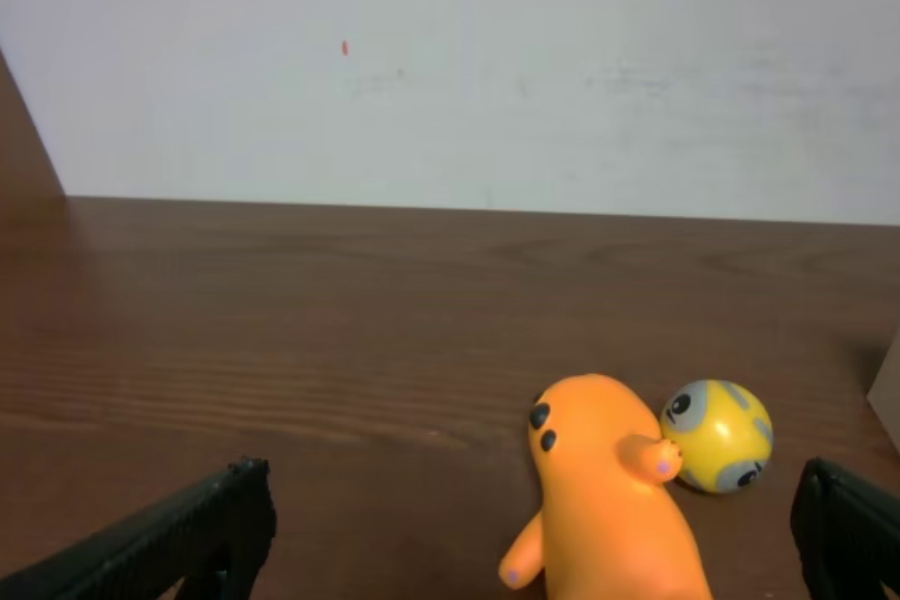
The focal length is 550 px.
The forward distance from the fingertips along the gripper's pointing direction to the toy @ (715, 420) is 15.4 cm.
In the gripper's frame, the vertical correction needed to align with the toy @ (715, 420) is 10.8 cm down.
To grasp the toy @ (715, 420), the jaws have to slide right.
